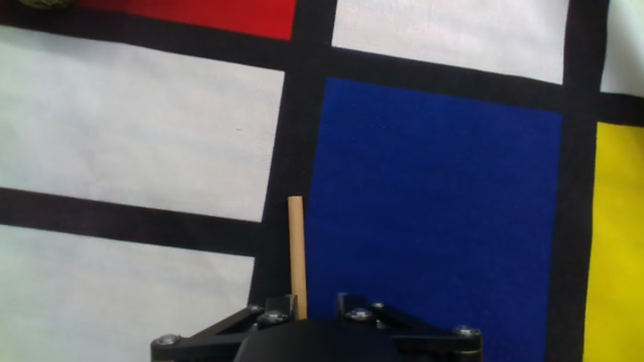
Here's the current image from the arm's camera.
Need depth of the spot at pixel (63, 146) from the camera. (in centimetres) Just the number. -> 27.3
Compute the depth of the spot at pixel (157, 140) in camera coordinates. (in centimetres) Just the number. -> 27.9
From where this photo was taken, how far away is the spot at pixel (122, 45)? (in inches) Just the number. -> 11.2
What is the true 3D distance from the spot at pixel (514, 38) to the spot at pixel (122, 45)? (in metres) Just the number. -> 0.257
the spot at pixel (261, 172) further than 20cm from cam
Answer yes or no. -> Yes.
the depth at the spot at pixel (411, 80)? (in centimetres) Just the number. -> 30.0
